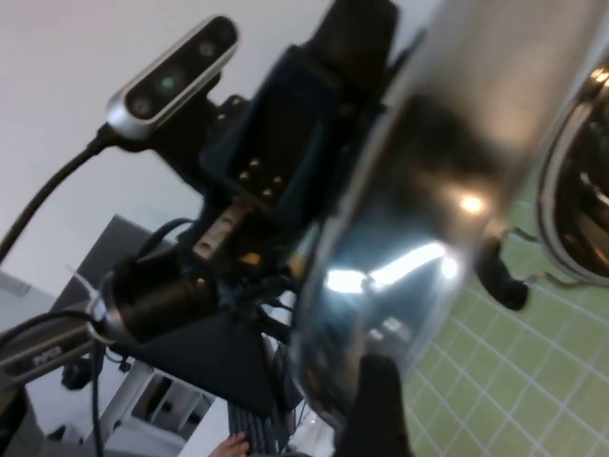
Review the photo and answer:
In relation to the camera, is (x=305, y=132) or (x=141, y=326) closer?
(x=305, y=132)

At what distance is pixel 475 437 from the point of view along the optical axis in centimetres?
59.2

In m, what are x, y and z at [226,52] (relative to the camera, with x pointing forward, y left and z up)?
(0.316, 0.041, 0.103)

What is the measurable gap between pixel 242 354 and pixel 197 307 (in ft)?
1.726

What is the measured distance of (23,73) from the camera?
1.123 m

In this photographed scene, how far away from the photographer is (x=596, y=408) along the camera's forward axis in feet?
1.587

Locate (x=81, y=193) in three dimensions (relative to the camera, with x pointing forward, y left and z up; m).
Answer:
(1.241, 0.473, 0.101)

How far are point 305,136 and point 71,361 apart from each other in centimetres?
26.6

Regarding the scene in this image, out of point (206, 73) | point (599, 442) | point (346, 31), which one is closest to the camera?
point (346, 31)

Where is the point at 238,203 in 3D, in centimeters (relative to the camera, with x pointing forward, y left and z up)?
(27.3, 3.0, 1.8)

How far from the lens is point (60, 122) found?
1.166 metres

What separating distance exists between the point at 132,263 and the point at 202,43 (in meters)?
0.161

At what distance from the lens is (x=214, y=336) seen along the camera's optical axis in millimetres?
870

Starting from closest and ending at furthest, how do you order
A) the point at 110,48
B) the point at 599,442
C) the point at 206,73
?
1. the point at 206,73
2. the point at 599,442
3. the point at 110,48

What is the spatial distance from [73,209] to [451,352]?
89.3 centimetres

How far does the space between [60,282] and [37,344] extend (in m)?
0.967

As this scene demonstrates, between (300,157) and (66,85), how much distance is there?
1053 millimetres

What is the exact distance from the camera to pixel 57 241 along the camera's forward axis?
1.266 meters

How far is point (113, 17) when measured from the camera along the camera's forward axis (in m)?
1.121

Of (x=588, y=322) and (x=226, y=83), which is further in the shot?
(x=226, y=83)

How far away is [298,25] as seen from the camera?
1192mm

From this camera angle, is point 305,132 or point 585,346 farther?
point 585,346

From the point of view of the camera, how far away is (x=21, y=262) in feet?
4.152
